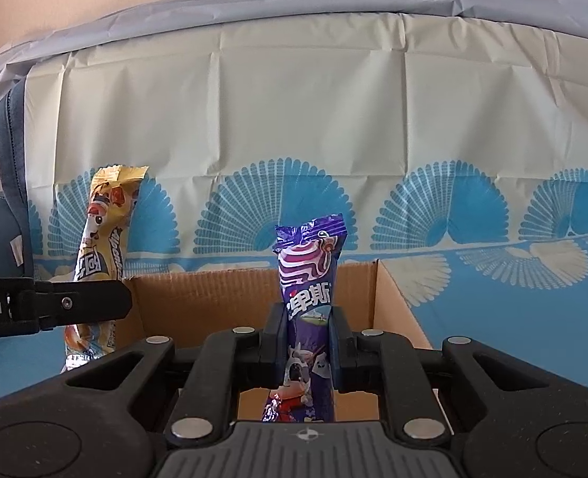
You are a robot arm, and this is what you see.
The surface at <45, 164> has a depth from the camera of 616 millimeters.
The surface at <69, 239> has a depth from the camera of 623 millimeters.
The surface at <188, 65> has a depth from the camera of 609 millimeters.
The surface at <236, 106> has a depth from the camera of 622 millimeters.
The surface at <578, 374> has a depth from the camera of 353 millimeters.
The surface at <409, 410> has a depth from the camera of 62 millimeters.
